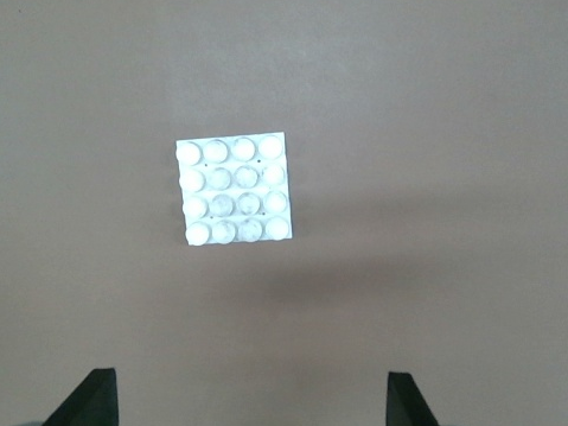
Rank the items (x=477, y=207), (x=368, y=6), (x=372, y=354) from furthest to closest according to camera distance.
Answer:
(x=372, y=354) → (x=477, y=207) → (x=368, y=6)

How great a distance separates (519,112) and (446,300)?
0.783ft

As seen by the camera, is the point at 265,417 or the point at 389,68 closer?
the point at 389,68

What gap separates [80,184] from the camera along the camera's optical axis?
0.562 m

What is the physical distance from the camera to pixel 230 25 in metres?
0.522

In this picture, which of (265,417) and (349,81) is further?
(265,417)

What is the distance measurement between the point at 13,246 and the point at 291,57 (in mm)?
418

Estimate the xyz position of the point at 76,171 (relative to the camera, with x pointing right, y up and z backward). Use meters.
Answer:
(-0.253, 0.051, -0.560)

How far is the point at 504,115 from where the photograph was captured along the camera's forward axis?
52.4 centimetres

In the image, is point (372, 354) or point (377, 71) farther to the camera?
point (372, 354)

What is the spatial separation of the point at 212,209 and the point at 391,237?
21.8 centimetres

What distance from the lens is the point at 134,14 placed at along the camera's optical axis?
52.5cm

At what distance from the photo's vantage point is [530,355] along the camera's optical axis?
1.874 ft

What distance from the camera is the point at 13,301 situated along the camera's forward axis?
593 mm

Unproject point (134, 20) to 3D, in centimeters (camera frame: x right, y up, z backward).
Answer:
(-17.2, 22.1, -52.6)

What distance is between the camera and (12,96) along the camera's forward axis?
547mm

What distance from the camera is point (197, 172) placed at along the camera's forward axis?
0.538 meters

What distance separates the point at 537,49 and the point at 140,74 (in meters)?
0.454

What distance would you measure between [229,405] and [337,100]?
1.354 ft

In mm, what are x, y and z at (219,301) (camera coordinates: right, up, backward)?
(-81, -112, -580)

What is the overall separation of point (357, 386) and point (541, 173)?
1.129 ft

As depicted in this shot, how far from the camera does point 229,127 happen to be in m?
0.543

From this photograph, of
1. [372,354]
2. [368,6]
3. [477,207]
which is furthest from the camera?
[372,354]
